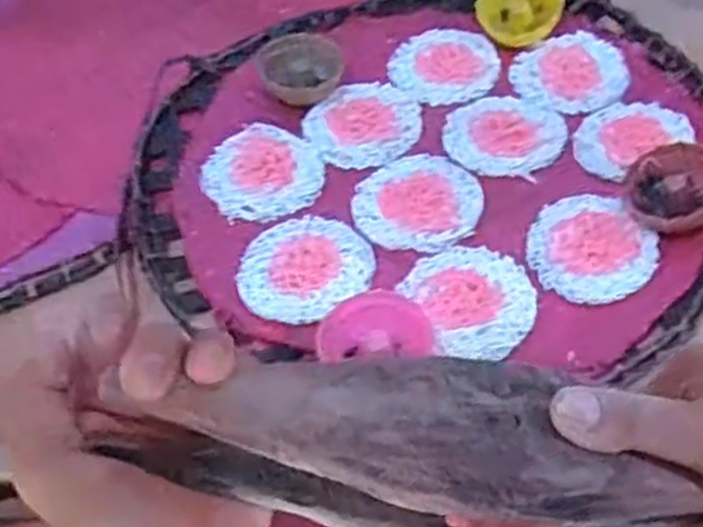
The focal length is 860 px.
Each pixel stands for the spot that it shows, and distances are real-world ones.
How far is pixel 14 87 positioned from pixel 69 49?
0.049 meters

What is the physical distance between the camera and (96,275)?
20.69 inches

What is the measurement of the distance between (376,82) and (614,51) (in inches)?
6.69

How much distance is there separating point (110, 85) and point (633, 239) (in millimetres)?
376

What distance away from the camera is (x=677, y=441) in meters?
0.282

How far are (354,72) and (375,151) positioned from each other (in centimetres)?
7.9

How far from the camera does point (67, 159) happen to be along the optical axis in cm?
58.5

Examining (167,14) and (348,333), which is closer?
(348,333)

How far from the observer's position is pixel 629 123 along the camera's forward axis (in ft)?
1.813

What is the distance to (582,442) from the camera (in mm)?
282

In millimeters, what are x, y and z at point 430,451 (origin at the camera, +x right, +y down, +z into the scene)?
(26, 62, 282)

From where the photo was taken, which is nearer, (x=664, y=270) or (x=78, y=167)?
(x=664, y=270)

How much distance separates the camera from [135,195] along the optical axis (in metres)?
0.550

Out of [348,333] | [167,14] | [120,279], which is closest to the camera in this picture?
[348,333]

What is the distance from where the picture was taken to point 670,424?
11.12 inches

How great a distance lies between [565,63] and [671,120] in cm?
9.0

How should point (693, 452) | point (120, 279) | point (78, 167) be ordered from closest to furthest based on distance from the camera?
point (693, 452), point (120, 279), point (78, 167)

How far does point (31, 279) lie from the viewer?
1.740 ft

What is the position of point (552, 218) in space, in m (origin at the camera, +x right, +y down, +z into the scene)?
(0.122, -0.027, 0.517)

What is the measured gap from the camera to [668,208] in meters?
0.501

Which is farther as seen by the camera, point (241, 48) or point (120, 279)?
point (241, 48)

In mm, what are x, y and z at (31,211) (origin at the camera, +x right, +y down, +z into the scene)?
(-208, -34, 562)

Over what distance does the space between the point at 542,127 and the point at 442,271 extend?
13.7 cm
